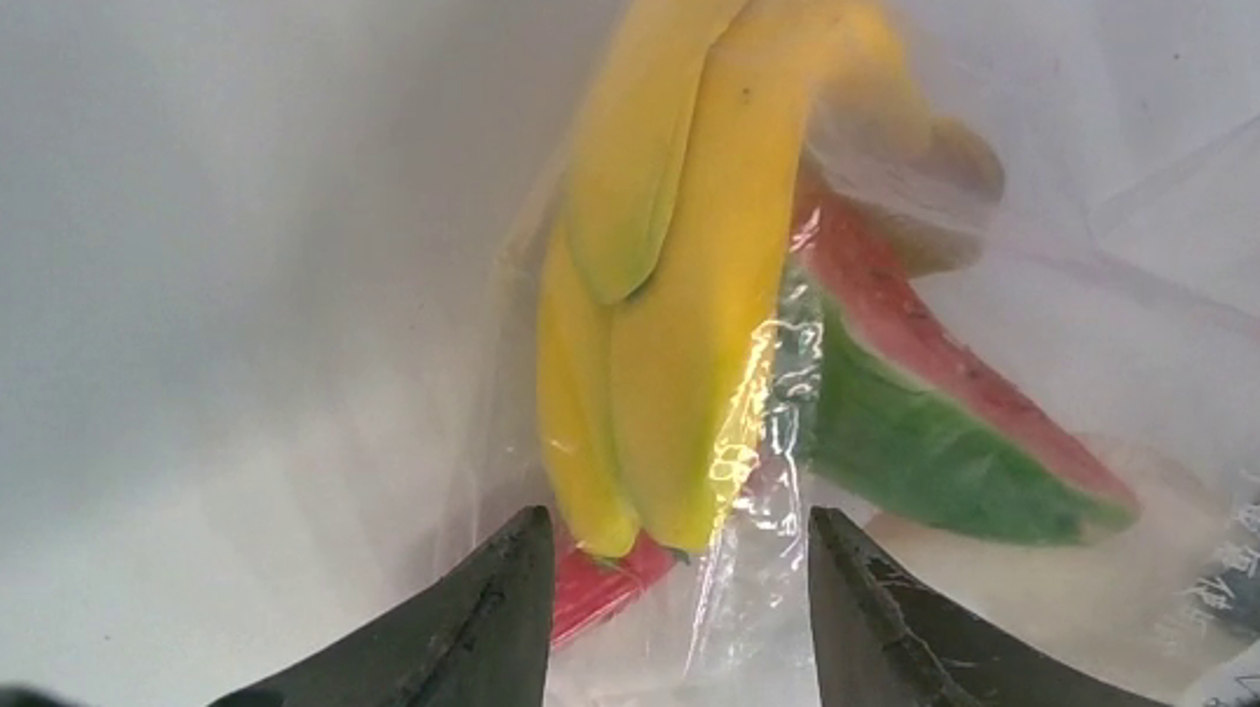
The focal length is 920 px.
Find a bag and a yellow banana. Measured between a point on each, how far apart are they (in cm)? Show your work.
Bag: pixel (792, 277), depth ≈ 18.9 cm
Yellow banana: pixel (694, 335), depth ≈ 18.2 cm
Offset in the image plane ≈ 2.4 cm
Depth offset = 18.9 − 18.2 = 0.7 cm
Straight-line distance = √(offset in the image plane² + depth offset²) = √(2.4² + 0.7²) = 2.5 cm
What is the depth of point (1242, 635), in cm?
18.6
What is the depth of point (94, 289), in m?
0.18
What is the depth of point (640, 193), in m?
0.19
